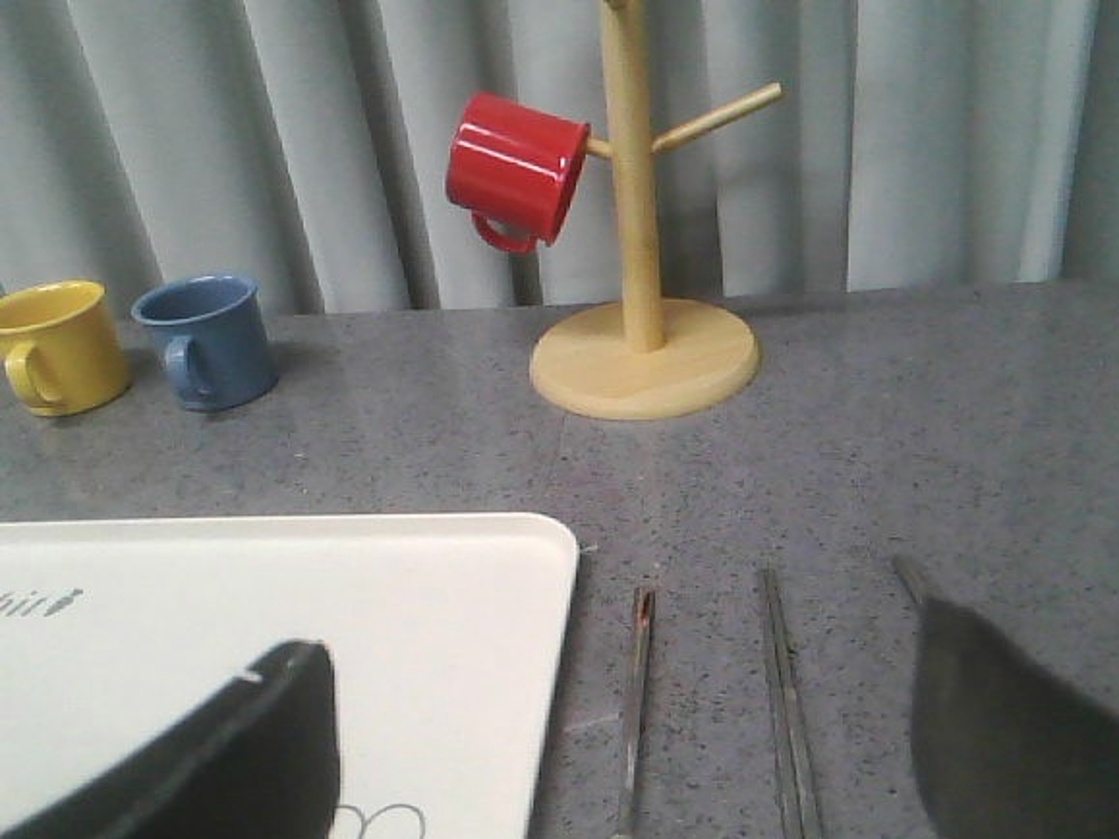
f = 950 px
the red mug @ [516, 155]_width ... 70 millimeters
